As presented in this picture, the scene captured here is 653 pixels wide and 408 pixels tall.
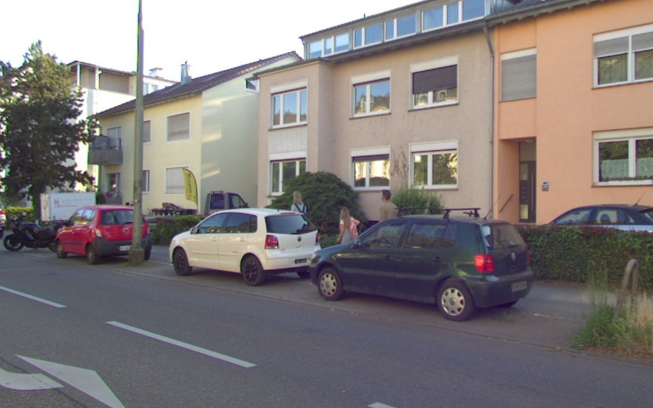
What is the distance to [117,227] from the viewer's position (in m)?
15.1

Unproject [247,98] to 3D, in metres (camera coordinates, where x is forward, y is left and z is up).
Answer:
(34.84, 4.84, 6.37)

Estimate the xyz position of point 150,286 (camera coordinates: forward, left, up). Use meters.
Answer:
(11.07, 3.39, -1.55)

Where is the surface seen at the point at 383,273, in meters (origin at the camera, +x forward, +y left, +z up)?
(8.34, -0.86, -1.01)

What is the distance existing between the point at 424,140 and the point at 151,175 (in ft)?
69.0

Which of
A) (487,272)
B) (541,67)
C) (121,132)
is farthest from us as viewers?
(121,132)

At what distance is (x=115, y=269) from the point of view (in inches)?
553

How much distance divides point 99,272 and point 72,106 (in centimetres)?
2824

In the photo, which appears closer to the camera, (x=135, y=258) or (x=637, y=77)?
(x=135, y=258)

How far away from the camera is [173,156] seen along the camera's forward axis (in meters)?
34.4

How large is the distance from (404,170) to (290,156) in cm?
592

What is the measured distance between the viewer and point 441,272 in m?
7.71

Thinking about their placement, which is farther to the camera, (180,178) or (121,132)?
(121,132)

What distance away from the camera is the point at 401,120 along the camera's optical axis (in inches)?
876

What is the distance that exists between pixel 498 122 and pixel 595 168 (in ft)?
12.1

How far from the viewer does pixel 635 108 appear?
16024 millimetres

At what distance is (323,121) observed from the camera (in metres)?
24.5

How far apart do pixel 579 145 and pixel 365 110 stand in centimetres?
1169

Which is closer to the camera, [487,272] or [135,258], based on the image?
[487,272]

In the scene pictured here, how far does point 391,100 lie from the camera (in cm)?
2262

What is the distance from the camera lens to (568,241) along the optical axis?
406 inches

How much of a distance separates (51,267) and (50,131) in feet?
70.3

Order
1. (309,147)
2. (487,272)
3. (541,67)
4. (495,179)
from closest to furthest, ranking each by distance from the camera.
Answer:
1. (487,272)
2. (541,67)
3. (495,179)
4. (309,147)
